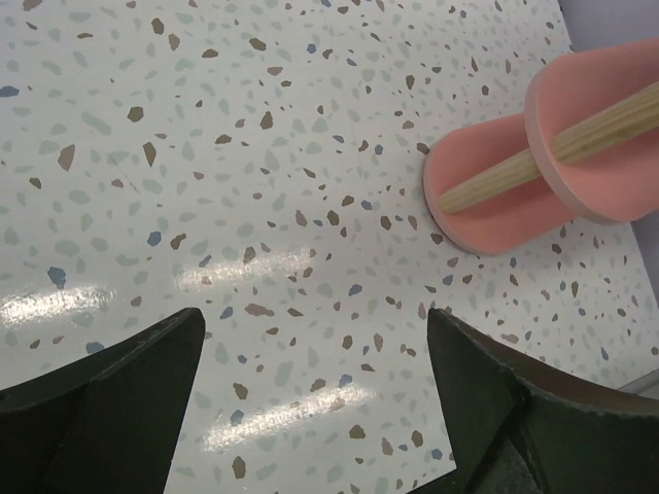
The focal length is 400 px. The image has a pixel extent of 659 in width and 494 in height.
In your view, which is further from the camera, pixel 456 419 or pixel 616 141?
pixel 616 141

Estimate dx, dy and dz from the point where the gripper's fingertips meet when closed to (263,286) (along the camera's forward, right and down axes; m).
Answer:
(0.283, -0.070, 0.015)

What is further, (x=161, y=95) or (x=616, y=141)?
(x=161, y=95)

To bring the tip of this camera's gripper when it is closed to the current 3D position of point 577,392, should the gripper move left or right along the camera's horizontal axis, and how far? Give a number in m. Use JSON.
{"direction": "right", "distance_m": 0.053}

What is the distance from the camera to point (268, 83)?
484 mm

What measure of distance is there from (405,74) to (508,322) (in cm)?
37.7

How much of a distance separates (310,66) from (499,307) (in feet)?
1.34

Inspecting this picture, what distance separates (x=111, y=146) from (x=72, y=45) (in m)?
0.11

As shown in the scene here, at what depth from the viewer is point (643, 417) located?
4.7 cm

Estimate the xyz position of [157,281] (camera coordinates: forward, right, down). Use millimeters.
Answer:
(392, -176, 31)

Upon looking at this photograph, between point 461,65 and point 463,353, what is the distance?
0.62 metres

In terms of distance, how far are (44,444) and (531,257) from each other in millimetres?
625

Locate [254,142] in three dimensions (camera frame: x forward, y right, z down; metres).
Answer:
(0.462, -0.094, -0.124)

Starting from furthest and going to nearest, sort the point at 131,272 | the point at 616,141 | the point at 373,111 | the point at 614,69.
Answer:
the point at 373,111 > the point at 614,69 > the point at 131,272 > the point at 616,141

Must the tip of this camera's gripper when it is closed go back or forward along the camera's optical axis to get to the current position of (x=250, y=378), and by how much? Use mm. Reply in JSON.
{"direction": "forward", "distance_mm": 259}

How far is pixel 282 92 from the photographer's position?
1.604 ft

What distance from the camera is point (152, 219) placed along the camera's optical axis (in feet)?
1.32

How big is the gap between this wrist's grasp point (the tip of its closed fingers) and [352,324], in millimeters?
320

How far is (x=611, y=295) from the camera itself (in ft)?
2.11

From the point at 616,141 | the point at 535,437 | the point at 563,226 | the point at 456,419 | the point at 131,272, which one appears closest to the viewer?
the point at 535,437

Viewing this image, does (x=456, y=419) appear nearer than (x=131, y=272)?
Yes

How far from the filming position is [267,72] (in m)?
0.49

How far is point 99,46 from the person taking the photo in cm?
41.7

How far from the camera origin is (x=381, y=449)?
0.44 m

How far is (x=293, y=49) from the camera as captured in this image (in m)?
0.51

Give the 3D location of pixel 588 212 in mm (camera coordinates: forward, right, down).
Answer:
(370, 235, -35)

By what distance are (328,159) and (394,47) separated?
0.22 metres
